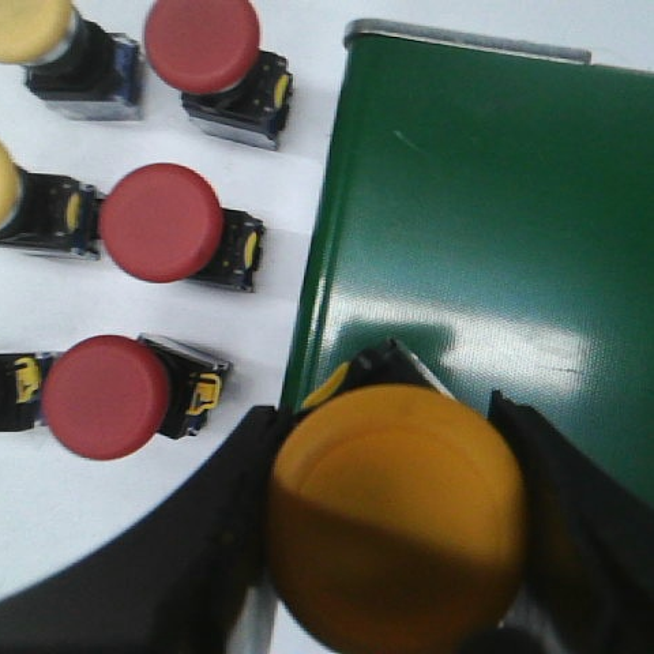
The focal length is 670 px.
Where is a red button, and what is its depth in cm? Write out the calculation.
Position in the image: (162, 221)
Opposite edges: (107, 250), (216, 196)
Apparent span = √((216 - 107)² + (250 - 196)²) = 122 px
Real span ≈ 3.8 cm
Distance from the camera = focal length × real span / apparent span = 670 × 3.8 / 122 = 20.9 cm
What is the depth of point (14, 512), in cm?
28.1
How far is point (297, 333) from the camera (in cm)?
21.6
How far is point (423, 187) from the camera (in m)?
0.216
